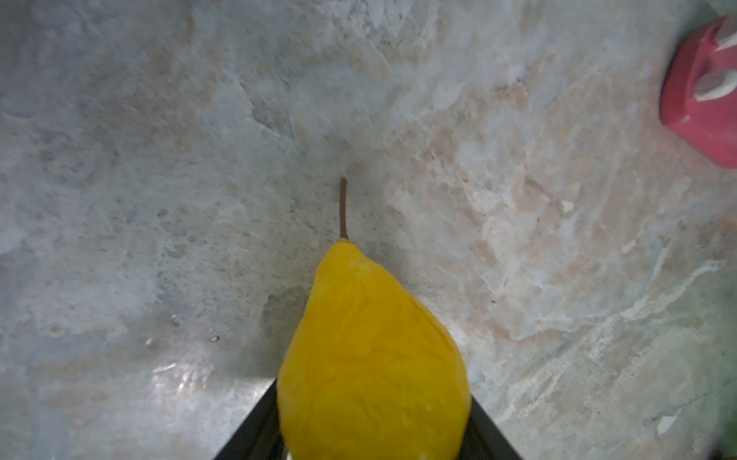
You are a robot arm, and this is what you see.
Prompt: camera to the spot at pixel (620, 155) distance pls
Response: 13.1 cm.

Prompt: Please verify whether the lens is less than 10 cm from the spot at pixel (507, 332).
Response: Nope.

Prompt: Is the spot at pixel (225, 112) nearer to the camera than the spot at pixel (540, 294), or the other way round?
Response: The spot at pixel (225, 112).

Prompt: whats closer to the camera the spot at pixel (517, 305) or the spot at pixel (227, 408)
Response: The spot at pixel (227, 408).

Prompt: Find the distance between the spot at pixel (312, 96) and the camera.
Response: 8.9 cm.

